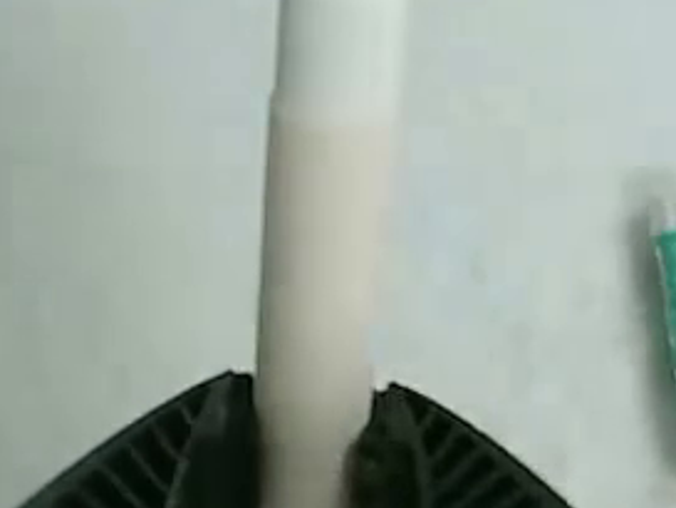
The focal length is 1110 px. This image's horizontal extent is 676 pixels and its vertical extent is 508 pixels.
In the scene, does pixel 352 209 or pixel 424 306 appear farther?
pixel 424 306

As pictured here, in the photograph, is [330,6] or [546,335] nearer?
[330,6]

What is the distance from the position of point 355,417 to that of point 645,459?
20.4 centimetres

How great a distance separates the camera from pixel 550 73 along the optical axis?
13.25 inches

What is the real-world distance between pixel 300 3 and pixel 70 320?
245 millimetres

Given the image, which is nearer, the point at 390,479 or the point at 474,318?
the point at 390,479

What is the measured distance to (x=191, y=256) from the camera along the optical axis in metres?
0.343

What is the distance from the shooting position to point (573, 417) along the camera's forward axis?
0.319 metres

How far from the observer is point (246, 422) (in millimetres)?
131

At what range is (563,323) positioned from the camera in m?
0.324

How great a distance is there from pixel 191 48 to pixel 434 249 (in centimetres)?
10.1

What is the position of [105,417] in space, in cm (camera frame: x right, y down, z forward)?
(-7.0, 4.9, 33.9)

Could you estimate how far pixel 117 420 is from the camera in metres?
0.338

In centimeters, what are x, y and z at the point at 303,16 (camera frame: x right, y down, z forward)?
(-0.4, -2.5, 11.7)

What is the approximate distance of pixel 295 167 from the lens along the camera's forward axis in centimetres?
12.2

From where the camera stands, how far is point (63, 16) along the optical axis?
361 millimetres

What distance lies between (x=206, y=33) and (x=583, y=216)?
0.131 metres

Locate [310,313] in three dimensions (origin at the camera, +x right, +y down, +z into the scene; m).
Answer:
(-0.003, 0.007, 0.126)

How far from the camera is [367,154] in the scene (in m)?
0.122

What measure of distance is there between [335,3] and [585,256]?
8.85 inches

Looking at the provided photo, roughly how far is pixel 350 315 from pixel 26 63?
0.263 m
